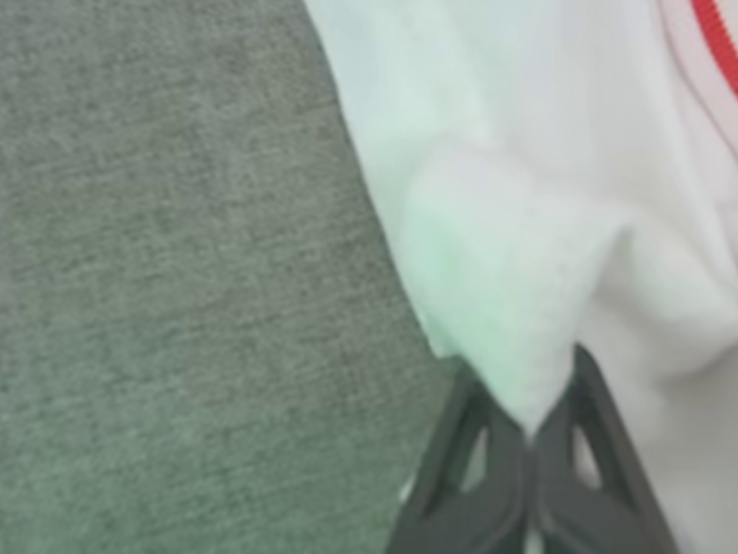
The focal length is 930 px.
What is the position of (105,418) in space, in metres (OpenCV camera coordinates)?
(-0.031, 0.017, 0.123)

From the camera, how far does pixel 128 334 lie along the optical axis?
0.124m

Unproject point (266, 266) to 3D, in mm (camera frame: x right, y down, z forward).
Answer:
(-13, -1, 124)

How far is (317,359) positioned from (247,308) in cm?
1.1

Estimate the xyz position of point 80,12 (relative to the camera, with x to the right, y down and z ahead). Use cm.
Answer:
(-3.7, -3.5, 12.8)

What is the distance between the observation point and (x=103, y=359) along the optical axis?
12.4 cm

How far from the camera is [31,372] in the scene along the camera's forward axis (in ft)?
0.407

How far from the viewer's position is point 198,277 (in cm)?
12.4

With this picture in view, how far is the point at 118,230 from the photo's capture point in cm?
12.6

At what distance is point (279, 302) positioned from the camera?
12.4 centimetres

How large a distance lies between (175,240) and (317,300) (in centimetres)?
1.9

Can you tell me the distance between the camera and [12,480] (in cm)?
12.3

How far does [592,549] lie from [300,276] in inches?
2.44

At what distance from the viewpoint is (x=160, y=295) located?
0.408 feet

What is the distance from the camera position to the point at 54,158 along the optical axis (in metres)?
0.126

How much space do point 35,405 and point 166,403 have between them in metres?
0.015
